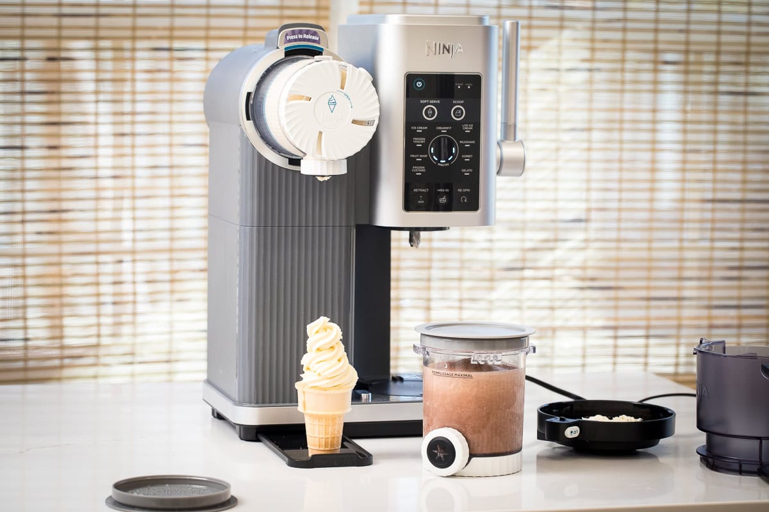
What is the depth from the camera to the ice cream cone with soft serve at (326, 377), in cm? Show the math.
Opposite edges: (336, 323), (310, 455)
Actual size across the line of sight: about 12.5 cm
Size in pixels = sqrt((336 - 310)^2 + (455 - 323)^2) = 135 px
Focal length: about 1970 px
Distance from the camera = focal length * actual size / size in pixels = 1970 * 12.5 / 135 = 182.4 cm
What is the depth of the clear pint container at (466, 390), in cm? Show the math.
Opposite edges: (474, 322), (474, 476)
Actual size across the line of sight: about 14.2 cm
Size in pixels = 476 - 322 = 154 px
Distance from the camera = focal length * actual size / size in pixels = 1970 * 14.2 / 154 = 181.6 cm
